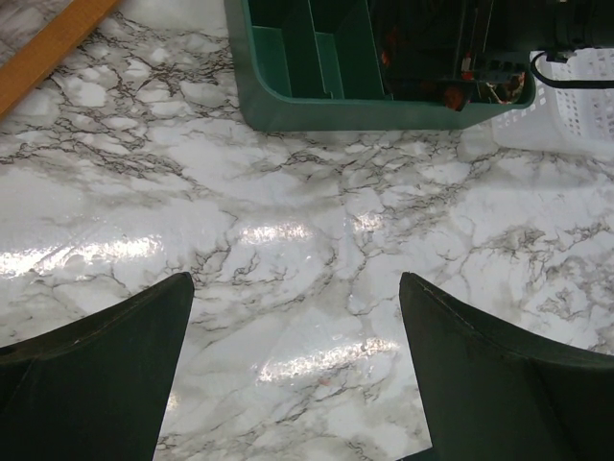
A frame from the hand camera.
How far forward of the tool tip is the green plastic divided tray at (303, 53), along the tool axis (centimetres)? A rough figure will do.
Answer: 26 cm
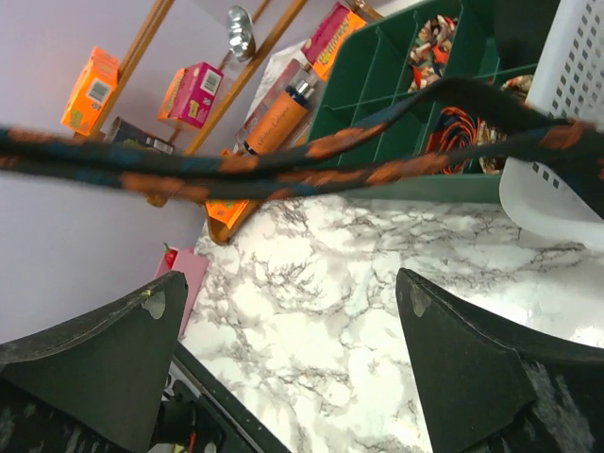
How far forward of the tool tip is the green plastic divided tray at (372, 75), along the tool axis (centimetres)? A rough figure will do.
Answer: 39 cm
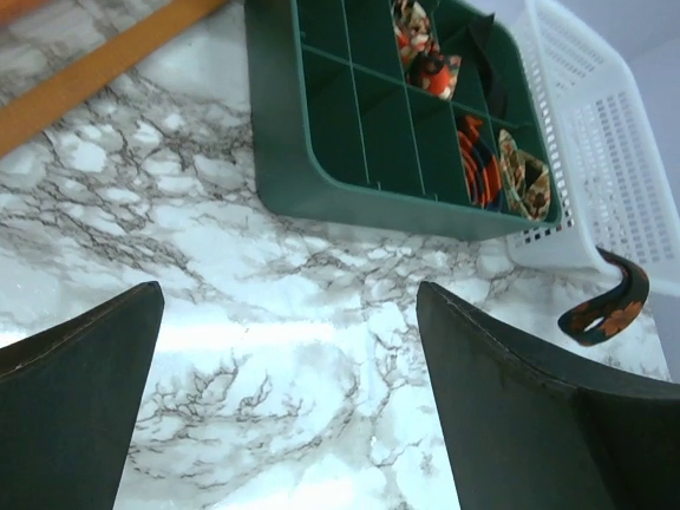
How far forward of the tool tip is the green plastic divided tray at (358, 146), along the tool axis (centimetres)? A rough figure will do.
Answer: 19 cm
